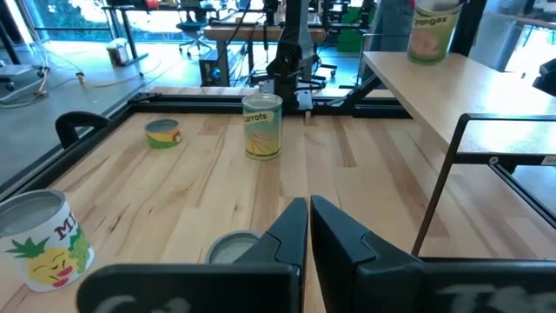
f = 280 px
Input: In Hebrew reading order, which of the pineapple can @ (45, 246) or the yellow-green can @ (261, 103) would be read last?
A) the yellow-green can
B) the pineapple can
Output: B) the pineapple can
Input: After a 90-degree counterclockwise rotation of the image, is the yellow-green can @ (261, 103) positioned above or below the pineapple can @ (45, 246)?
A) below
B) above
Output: B) above
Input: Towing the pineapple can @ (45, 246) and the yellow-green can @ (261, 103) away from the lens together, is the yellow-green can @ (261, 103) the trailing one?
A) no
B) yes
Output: A) no
